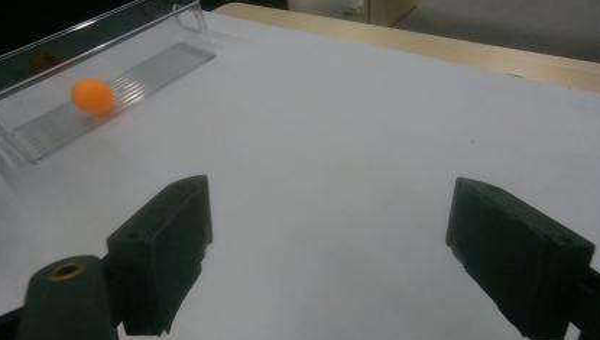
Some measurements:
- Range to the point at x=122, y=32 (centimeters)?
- ~41.7 centimeters.
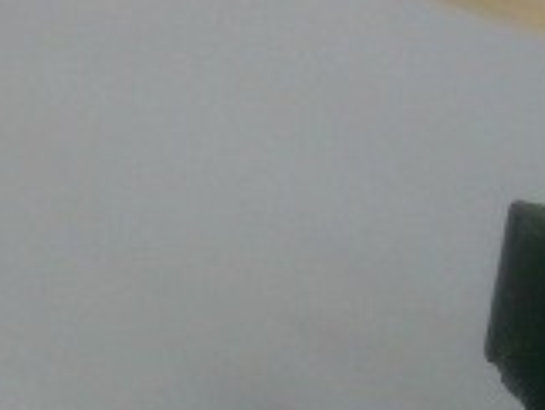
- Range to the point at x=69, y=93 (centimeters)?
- ~32.6 centimeters.
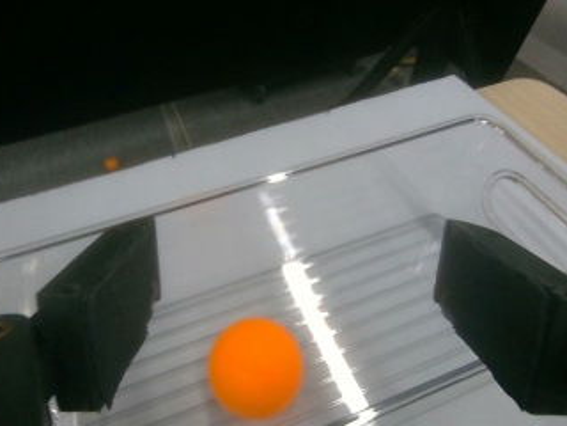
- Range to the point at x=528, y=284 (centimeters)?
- ~7.2 centimeters.
